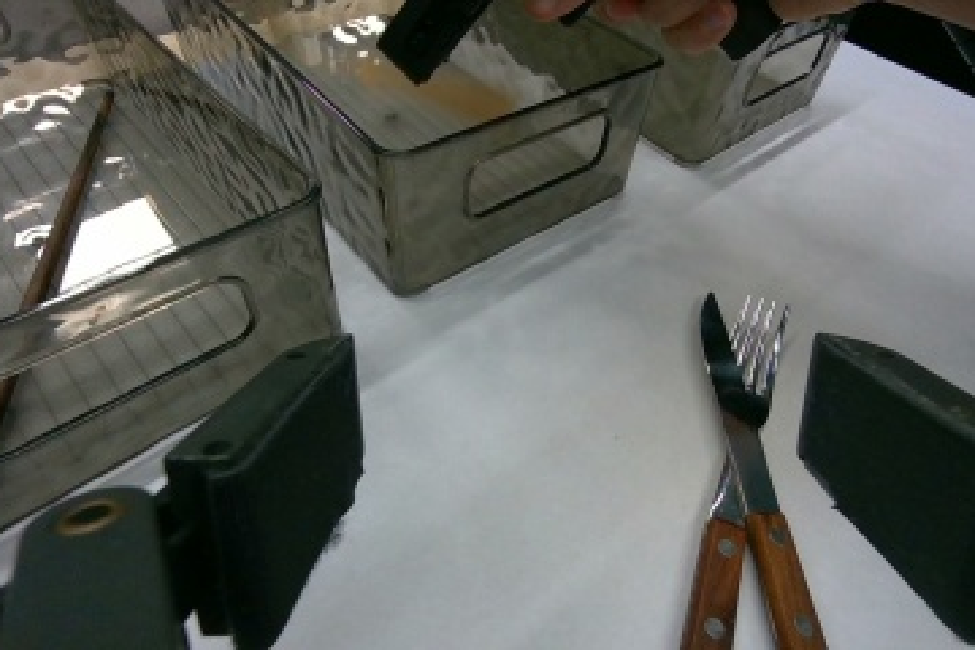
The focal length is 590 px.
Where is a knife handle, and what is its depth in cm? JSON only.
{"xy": [716, 610], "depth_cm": 18.1}
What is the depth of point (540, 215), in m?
0.288
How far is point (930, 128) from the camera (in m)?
0.418
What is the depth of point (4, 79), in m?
0.320
